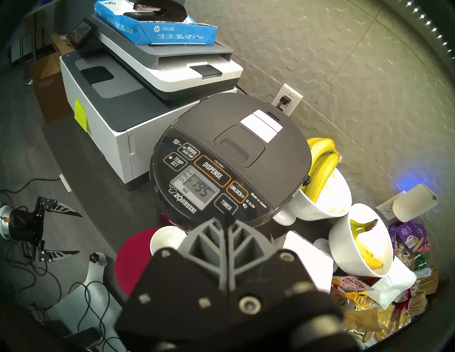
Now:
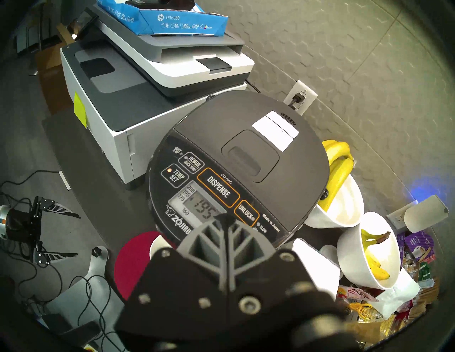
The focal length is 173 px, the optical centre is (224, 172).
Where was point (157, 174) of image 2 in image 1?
[159, 161]
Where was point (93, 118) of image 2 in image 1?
[94, 121]
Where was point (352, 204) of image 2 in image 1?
[339, 195]
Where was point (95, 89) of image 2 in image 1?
[97, 94]
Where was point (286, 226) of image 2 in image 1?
[272, 203]
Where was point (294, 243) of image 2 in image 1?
[287, 235]
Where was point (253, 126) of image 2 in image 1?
[241, 122]
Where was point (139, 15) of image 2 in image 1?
[138, 26]
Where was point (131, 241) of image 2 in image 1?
[132, 238]
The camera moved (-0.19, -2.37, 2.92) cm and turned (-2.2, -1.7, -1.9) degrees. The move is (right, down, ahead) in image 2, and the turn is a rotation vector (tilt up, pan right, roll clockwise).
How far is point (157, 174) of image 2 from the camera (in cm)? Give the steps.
Match in image 1: (159, 161)
Lens distortion: small
With the camera's turn undone = (159, 161) rotated by (2.2, 1.7, 1.9) degrees = (165, 152)
Shift in y = 152 - 174 = -22 px
Pixels from centre = 152 - 172 = -20 px
Depth = (focal length × move down - pixels from centre × move ahead) / shift = (173 × (-2.37) - (-20) × 2.92) / (-22) = (-410.01 - (-58.4)) / (-22) = -351.61 / (-22) = 16.0 cm
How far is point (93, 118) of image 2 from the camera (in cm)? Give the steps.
Match in image 1: (94, 121)
Lens distortion: too large to triangulate
Depth by eye ≈ 32.7 cm
